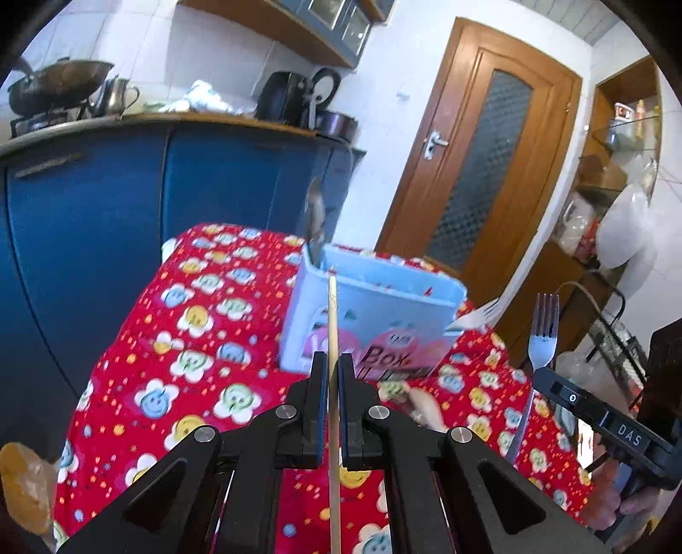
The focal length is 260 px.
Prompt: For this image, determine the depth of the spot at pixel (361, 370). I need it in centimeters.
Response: 25.9 centimeters or so.

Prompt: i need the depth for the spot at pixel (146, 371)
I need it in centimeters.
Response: 18.7 centimeters or so.

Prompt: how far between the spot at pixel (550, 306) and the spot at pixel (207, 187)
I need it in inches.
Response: Looks like 29.0 inches.

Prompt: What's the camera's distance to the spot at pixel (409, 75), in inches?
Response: That's 43.5 inches.

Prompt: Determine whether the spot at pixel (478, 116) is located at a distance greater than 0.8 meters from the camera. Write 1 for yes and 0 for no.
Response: 1

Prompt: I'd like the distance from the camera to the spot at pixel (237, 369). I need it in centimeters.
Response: The camera is 23.0 centimeters from the spot at pixel (237, 369).

